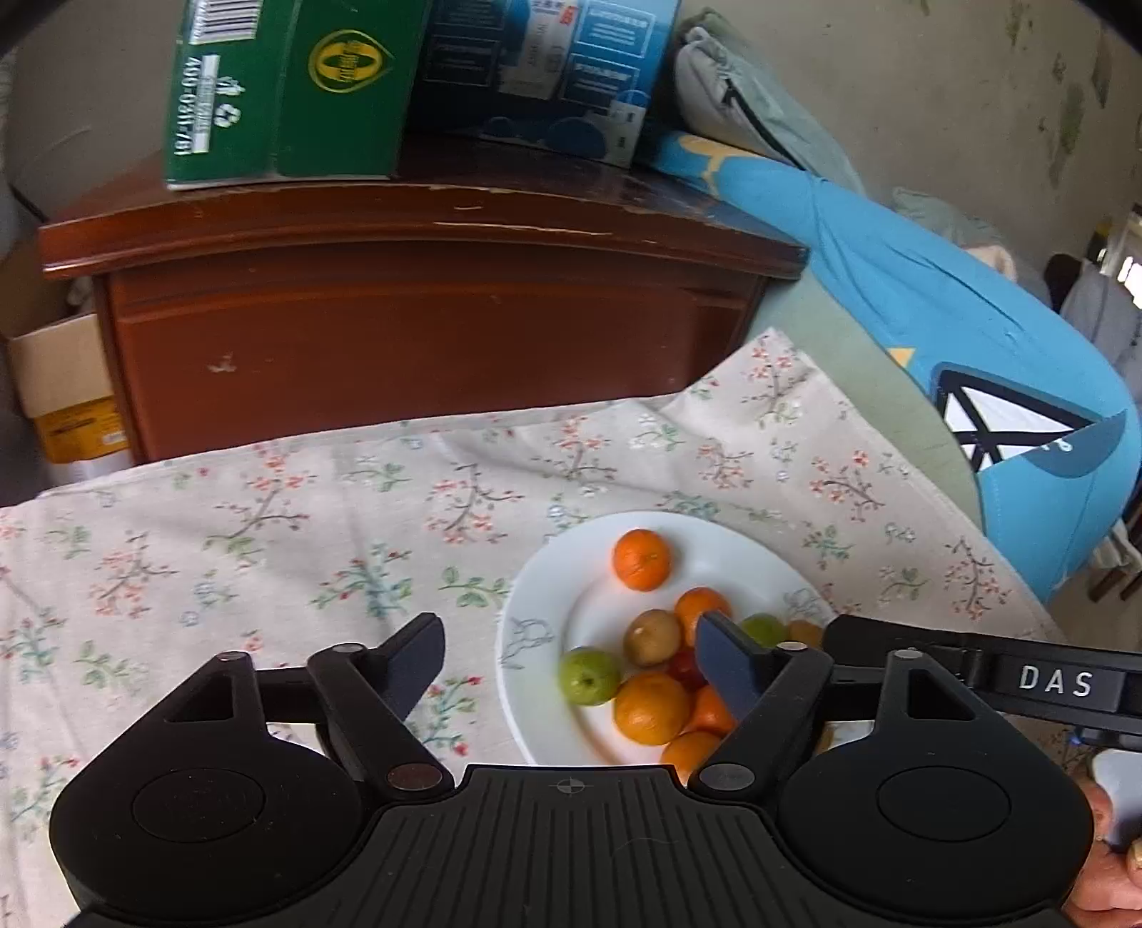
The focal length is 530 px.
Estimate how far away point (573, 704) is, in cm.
22.3
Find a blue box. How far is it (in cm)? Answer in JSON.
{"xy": [561, 76], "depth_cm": 37.8}
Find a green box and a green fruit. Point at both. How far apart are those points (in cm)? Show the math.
Green box: at (279, 88), depth ≈ 15.1 cm
Green fruit: at (589, 672), depth ≈ 20.9 cm
Offset across the image ≈ 27.7 cm
Depth offset = 20.9 - 15.1 = 5.8 cm
Distance = √(offset across the image² + depth offset²) = √(27.7² + 5.8²) = 28.3 cm
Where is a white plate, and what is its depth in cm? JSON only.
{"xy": [569, 600], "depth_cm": 26.5}
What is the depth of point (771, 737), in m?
0.069
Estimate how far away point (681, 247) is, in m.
0.303
